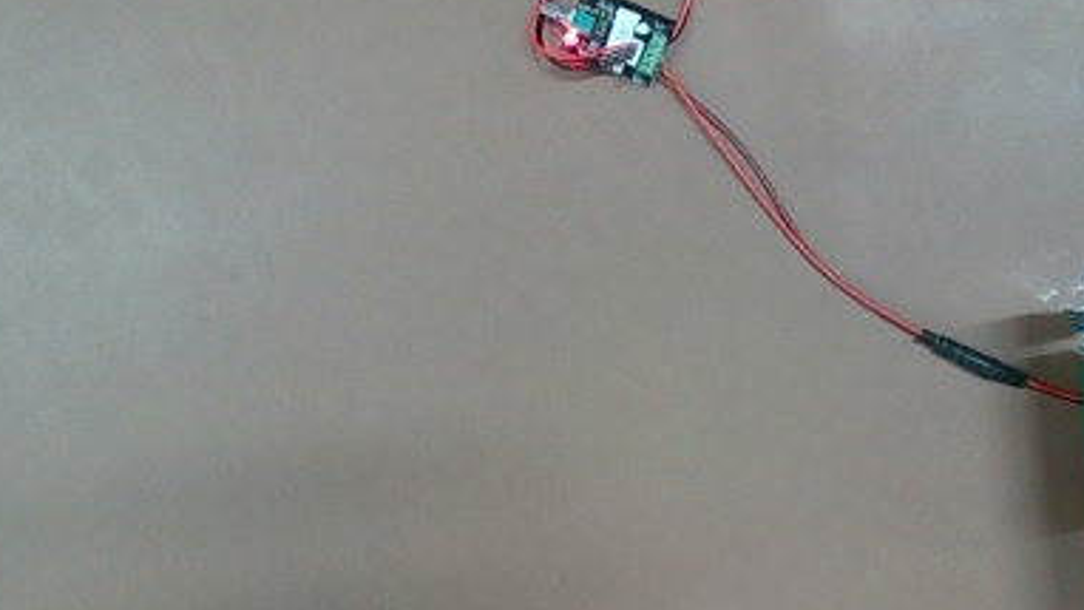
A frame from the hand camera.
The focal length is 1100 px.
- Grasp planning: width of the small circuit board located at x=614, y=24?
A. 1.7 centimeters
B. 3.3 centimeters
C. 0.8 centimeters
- B
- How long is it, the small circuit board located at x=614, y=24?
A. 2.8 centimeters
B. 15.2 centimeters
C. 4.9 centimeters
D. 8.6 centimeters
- C
